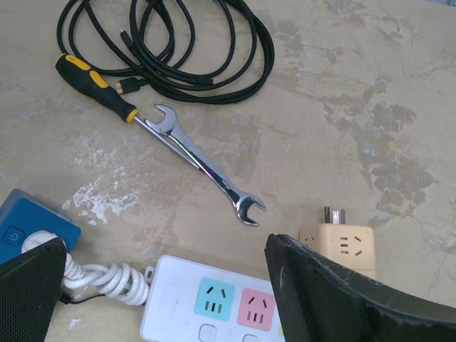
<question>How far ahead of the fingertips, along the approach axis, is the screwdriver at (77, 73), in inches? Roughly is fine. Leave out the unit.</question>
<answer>9</answer>
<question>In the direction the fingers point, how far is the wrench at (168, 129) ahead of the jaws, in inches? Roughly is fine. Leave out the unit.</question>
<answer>8</answer>
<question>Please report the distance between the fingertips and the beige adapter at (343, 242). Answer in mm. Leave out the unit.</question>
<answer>230</answer>
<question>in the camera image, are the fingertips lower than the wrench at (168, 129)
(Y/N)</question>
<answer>Y</answer>
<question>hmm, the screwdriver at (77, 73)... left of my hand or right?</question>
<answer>left</answer>
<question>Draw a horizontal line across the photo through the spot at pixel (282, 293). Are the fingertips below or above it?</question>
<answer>above</answer>
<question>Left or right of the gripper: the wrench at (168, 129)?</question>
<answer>left</answer>
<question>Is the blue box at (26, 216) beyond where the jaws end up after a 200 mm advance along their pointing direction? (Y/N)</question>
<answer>N</answer>
